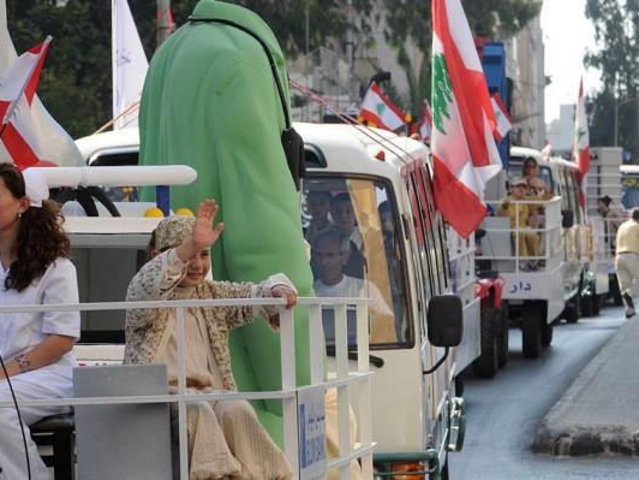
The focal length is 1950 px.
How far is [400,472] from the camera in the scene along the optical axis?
904 cm

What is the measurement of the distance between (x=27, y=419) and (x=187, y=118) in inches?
84.9

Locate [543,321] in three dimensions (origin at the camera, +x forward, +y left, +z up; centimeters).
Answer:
(2302, -265, -96)

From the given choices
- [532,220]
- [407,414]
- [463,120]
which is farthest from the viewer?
[532,220]

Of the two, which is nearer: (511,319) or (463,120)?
(463,120)

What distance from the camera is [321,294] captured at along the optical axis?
9469mm

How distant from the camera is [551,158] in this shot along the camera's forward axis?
89.0ft

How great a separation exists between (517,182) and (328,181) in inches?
529

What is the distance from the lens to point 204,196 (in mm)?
7411

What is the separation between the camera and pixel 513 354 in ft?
77.1

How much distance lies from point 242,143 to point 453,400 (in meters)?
4.28

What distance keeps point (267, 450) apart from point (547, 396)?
13.2 meters

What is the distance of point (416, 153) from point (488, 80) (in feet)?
42.8

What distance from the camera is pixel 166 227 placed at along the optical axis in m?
6.12

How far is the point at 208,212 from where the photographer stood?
5.80 meters

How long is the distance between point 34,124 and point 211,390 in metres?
3.42

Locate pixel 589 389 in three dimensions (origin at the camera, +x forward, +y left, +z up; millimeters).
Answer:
(17083, -2363, -1305)

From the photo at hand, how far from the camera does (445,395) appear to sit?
35.9 feet

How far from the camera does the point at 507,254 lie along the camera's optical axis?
73.4ft

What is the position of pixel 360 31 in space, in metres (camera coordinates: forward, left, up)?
(51.07, -1.09, 5.45)

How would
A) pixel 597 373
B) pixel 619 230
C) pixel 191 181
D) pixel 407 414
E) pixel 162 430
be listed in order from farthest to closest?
pixel 619 230 → pixel 597 373 → pixel 407 414 → pixel 191 181 → pixel 162 430

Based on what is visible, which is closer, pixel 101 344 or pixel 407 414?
pixel 101 344

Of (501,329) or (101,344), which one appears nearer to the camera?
(101,344)
